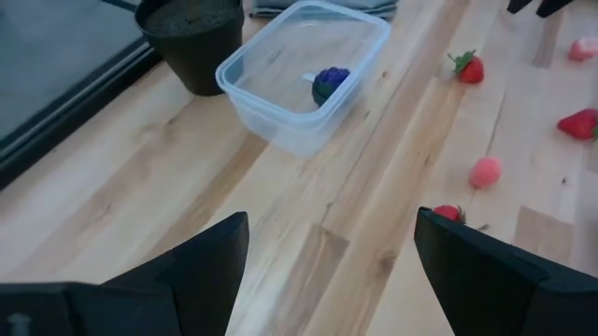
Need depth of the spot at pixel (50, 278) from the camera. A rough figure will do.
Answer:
275 millimeters.
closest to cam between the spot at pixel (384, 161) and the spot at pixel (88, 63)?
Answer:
The spot at pixel (384, 161).
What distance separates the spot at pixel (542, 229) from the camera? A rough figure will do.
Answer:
282 millimeters.
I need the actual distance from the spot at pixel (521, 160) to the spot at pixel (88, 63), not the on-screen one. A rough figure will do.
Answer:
2245 millimeters.
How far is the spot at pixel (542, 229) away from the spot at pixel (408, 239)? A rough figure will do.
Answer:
127 millimeters.
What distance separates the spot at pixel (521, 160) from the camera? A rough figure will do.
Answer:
325 millimeters.
